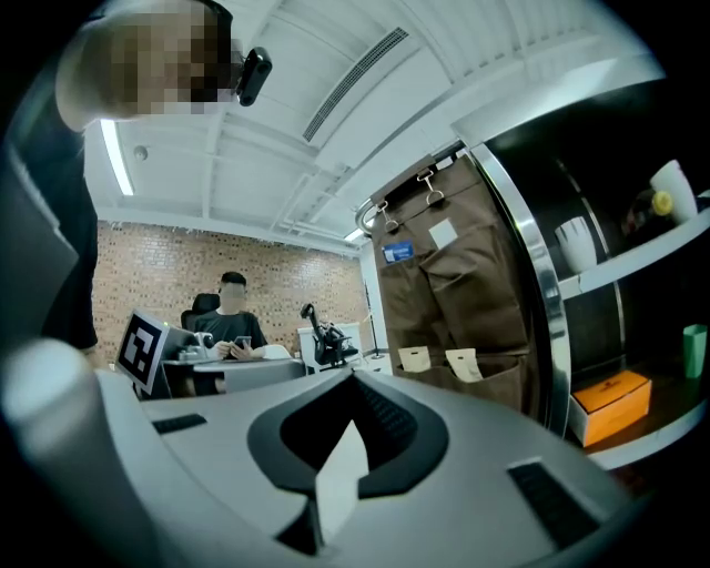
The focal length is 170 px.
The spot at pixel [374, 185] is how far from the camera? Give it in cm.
243.0 centimetres.
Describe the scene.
A fisheye view shows a bright indoor room with a white ceiling and a brick-patterned wall, where a person in dark clothing sits at a desk. A brown fabric organizer hangs from hooks beside dark shelves holding several small items. Another person stands close to the camera on the left, and gray gripper parts fill the bottom of the view.
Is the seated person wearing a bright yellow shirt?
No, the seated person's shirt is dark.
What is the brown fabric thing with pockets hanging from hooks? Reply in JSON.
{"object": "hanging organizer"}
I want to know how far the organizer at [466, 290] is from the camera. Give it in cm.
19.8 centimetres.
